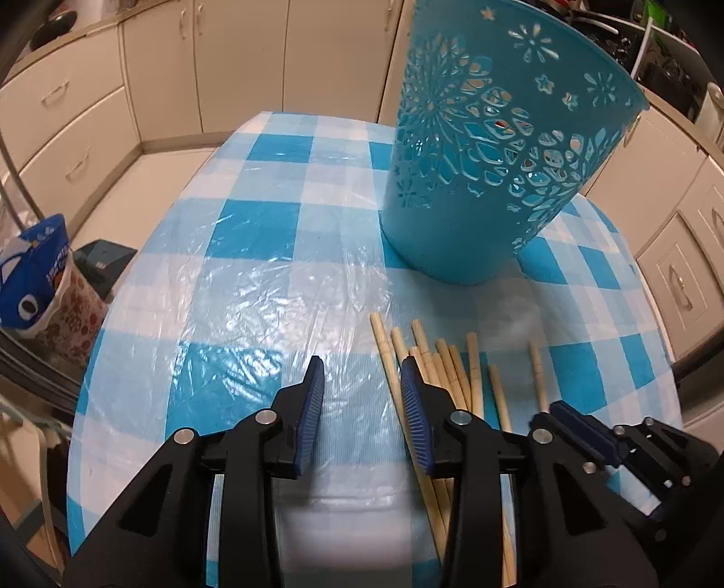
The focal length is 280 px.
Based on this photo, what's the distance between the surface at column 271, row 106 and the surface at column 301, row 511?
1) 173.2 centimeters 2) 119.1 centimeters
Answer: 2) 119.1 centimeters
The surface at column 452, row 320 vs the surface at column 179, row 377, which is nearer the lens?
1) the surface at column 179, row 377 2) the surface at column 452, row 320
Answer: 1) the surface at column 179, row 377
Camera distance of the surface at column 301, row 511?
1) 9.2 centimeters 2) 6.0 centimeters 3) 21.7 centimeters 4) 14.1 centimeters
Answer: 1) 9.2 centimeters
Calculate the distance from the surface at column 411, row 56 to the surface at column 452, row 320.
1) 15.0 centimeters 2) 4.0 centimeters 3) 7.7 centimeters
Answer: 1) 15.0 centimeters
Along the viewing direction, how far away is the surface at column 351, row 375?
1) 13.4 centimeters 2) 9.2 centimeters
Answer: 1) 13.4 centimeters
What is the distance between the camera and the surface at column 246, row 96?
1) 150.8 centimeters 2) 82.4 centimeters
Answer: 2) 82.4 centimeters
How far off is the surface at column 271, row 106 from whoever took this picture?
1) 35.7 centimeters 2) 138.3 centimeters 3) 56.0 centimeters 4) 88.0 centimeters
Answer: 4) 88.0 centimeters
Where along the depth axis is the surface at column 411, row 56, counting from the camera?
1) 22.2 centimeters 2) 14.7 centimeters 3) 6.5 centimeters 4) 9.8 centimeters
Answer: 4) 9.8 centimeters
